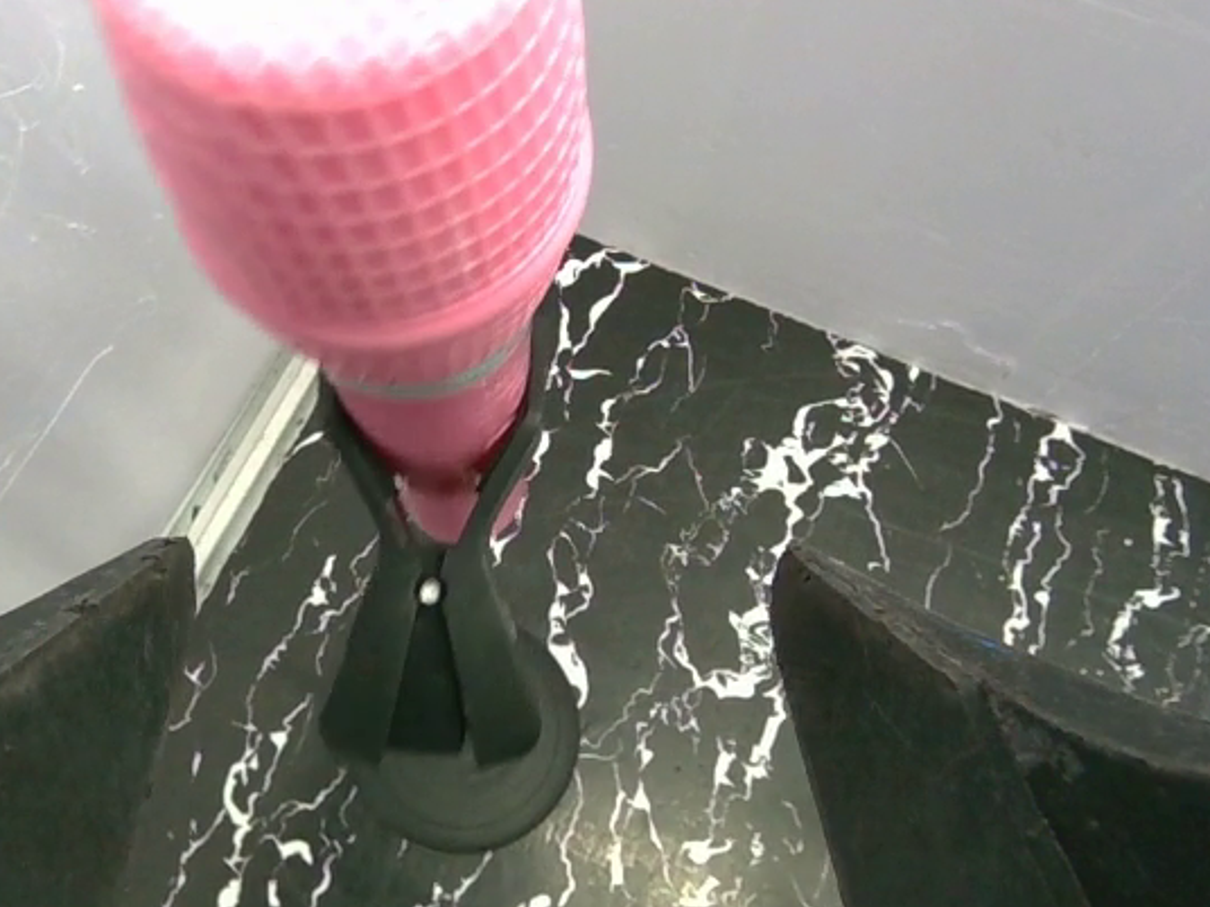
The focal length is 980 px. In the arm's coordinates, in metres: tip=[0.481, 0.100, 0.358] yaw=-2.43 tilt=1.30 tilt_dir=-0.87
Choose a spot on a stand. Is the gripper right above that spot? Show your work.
Stand: at (450, 720)
Where the gripper would land: (476, 598)
Gap right in the image ≈ -0.004 m
Gap up in the image ≈ -0.017 m
Image right, in the arm's axes = (cos(yaw), sin(yaw)) = (cos(-2.43), sin(-2.43)) = (-0.757, -0.653)
Image up, in the arm's axes = (-sin(yaw), cos(yaw)) = (0.653, -0.757)
Move = gap right × image right + gap up × image up = -0.004 × (-0.757, -0.653) + (-0.017) × (0.653, -0.757) = (-0.008, 0.015) m
New position = tip + move = (0.481, 0.100) + (-0.008, 0.015) = (0.473, 0.115) m
Distance to move = √((-0.008)² + 0.015²) = 0.017 m
Lined up (within 0.02 m)? 0.017 < 0.02, so yes
